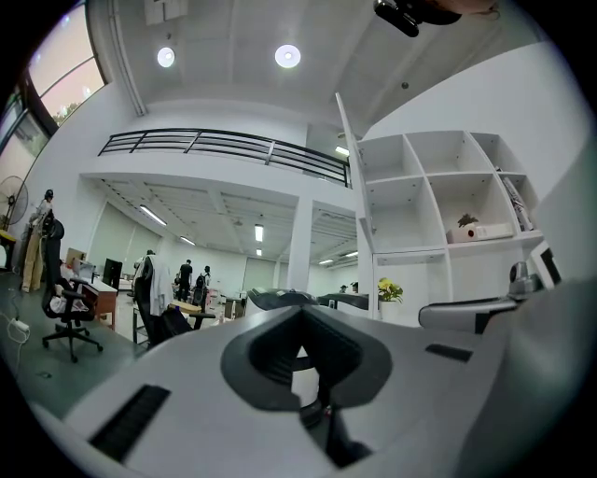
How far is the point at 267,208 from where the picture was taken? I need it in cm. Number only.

290

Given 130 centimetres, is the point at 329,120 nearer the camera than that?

Nope.

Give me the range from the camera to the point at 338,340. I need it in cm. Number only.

7

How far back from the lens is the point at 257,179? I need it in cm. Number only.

191

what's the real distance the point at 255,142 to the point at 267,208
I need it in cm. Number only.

135

